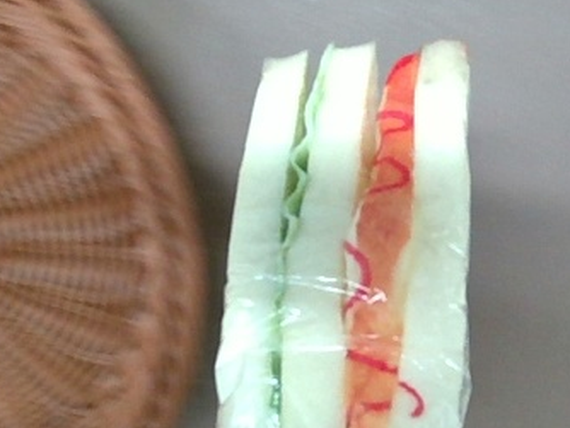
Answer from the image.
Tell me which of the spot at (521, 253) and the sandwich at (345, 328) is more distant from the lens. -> spot at (521, 253)
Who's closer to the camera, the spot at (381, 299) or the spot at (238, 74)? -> spot at (381, 299)
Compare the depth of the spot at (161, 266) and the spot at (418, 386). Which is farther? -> spot at (161, 266)
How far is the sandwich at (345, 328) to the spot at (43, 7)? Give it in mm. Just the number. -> 188
